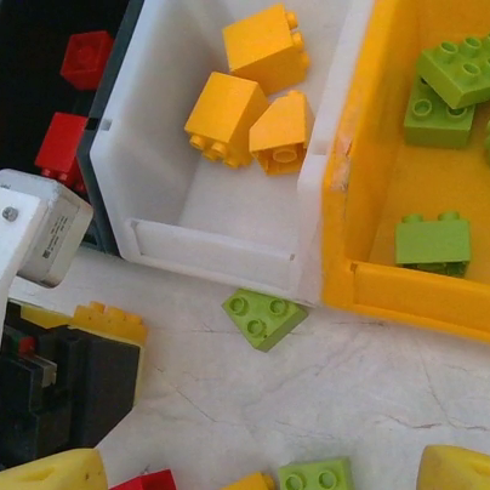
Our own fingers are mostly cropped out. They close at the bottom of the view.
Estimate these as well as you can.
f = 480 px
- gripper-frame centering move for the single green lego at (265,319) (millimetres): right 4 and down 50
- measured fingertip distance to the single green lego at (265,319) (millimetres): 157
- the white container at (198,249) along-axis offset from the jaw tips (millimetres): 162
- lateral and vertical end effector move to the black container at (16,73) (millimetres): left 158 and up 65
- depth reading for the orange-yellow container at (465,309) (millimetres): 195
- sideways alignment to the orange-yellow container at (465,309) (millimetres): right 85
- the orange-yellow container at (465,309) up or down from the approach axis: down
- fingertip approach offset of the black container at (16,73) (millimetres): 273
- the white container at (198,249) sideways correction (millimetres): left 30
